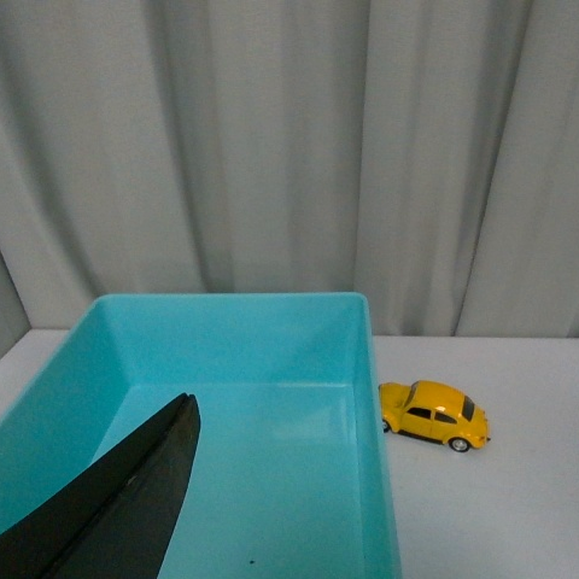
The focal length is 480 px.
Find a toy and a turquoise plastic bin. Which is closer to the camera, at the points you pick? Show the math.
Toy: at (430, 410), depth ≈ 41.5 cm
Turquoise plastic bin: at (287, 499), depth ≈ 36.9 cm
Compare the depths: 36.9 < 41.5
Closer: turquoise plastic bin
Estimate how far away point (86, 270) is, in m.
0.506
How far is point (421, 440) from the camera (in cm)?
42.7
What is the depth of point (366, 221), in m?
0.471
